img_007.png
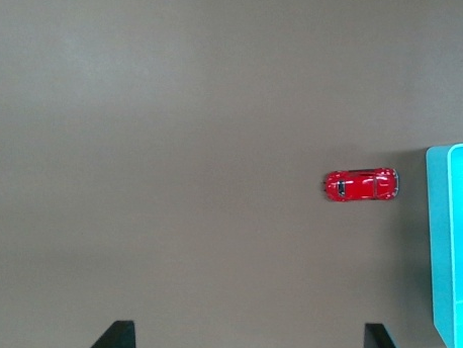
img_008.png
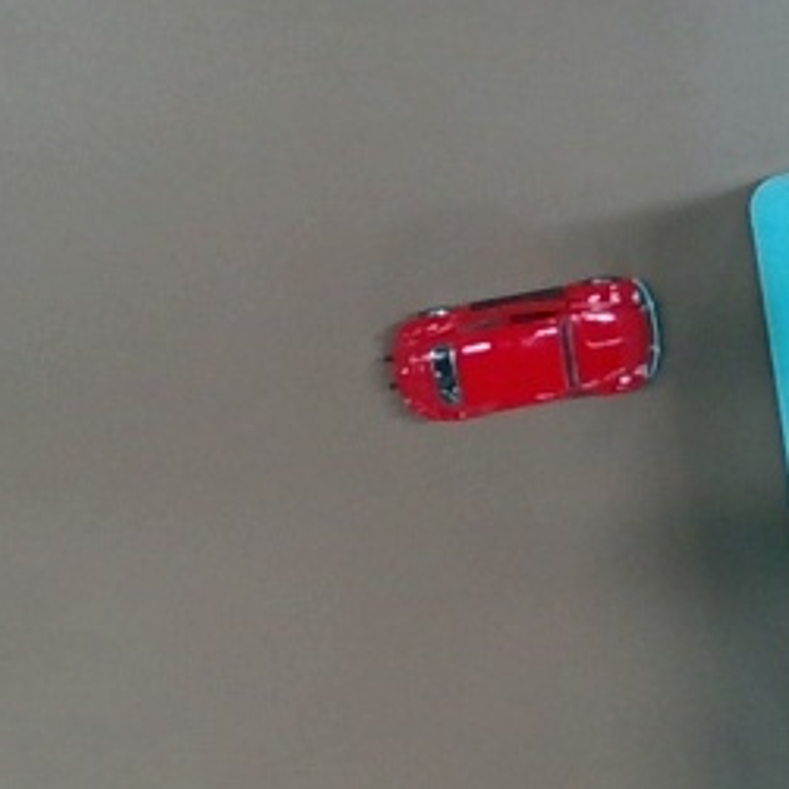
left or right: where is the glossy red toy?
right
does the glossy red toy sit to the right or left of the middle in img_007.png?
right
